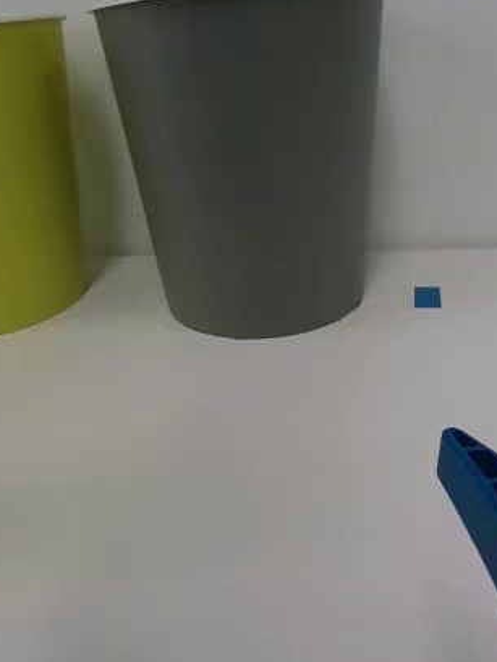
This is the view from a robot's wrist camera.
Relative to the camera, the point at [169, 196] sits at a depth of 41 cm.
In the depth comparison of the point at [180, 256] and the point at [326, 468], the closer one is the point at [326, 468].
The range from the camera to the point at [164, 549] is 28 cm.
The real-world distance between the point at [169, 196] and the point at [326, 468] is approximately 20 cm.
